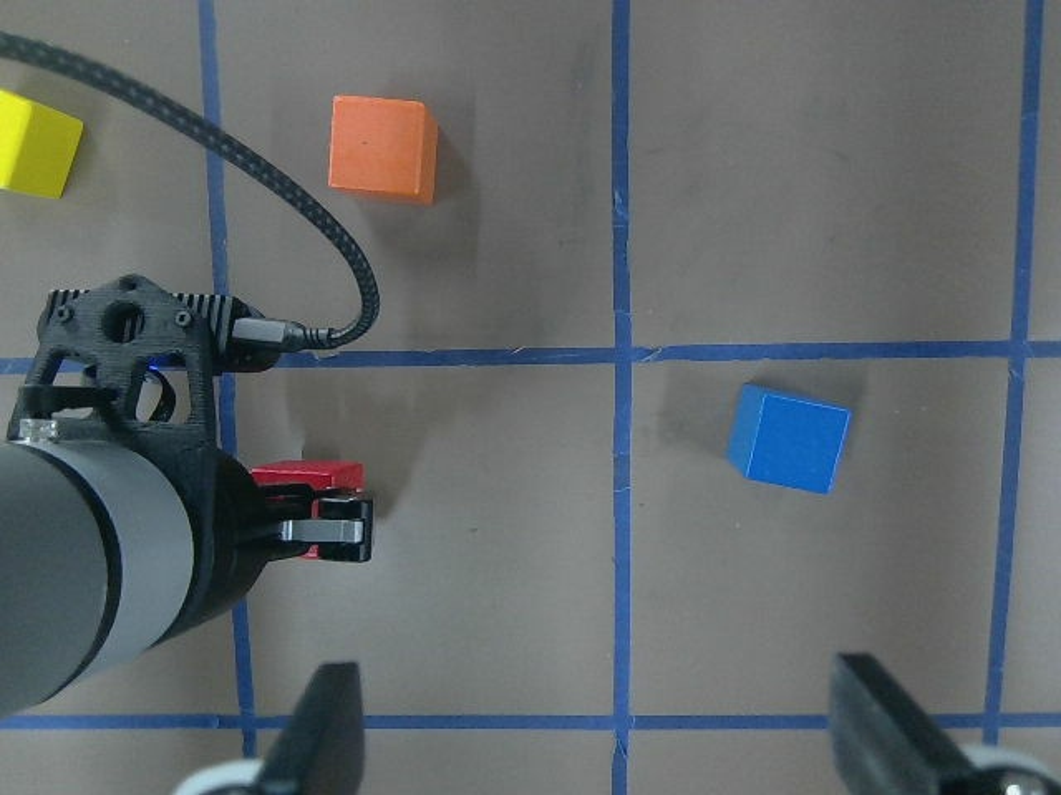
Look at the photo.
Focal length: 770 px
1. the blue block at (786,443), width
2.5 inches
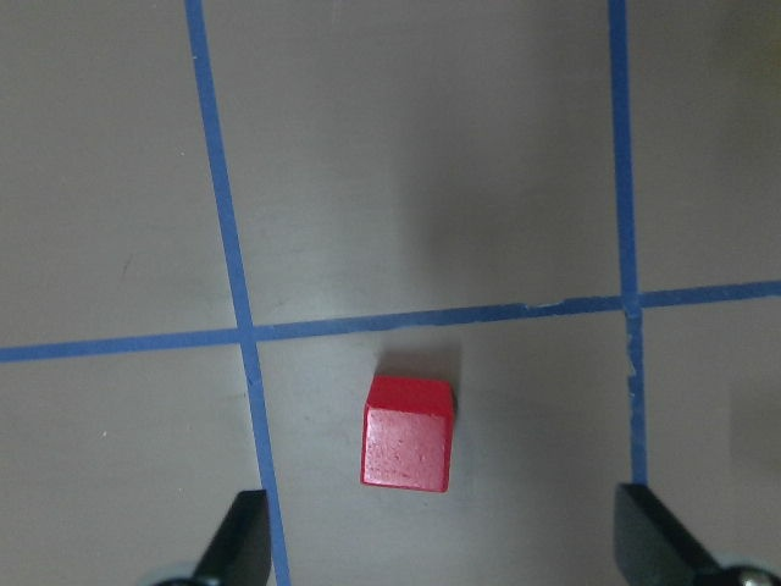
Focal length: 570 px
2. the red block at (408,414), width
1.8 inches
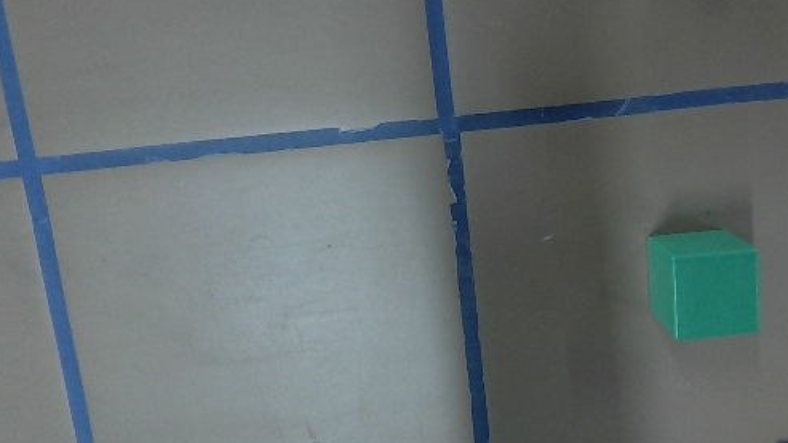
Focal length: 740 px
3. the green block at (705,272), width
2.5 inches
